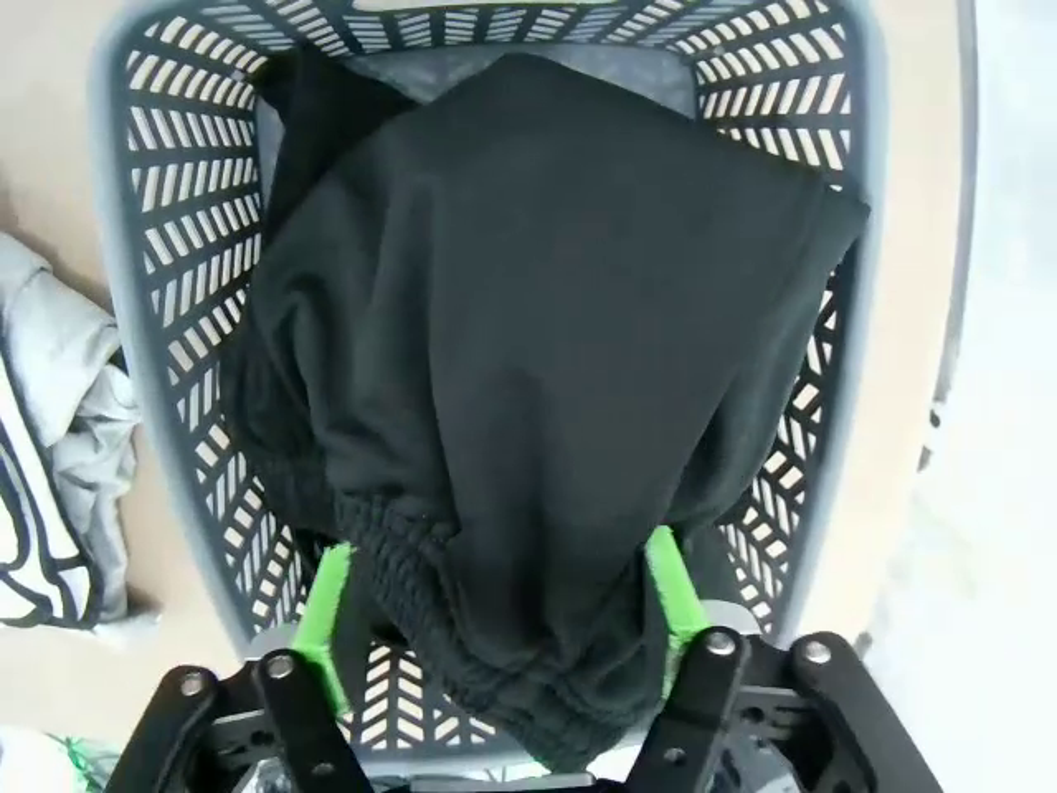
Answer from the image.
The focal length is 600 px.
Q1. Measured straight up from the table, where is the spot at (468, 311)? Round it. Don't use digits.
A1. six inches

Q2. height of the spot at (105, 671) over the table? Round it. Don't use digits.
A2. zero inches

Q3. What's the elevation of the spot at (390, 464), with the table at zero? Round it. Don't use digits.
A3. five inches

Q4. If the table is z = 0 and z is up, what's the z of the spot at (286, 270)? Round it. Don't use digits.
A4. four inches

